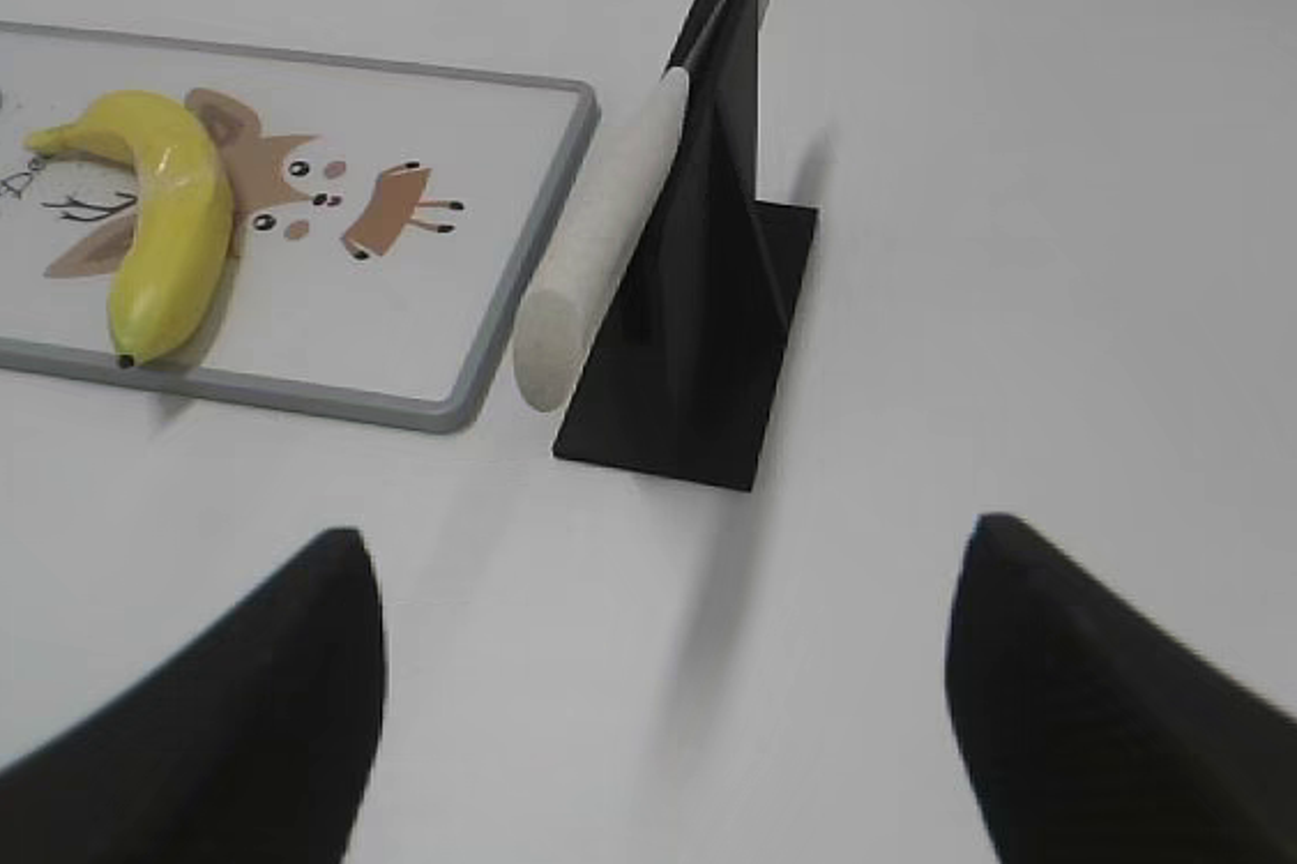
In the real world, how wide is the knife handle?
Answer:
Close to 22 millimeters.
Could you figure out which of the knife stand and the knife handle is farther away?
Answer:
Probably the knife stand.
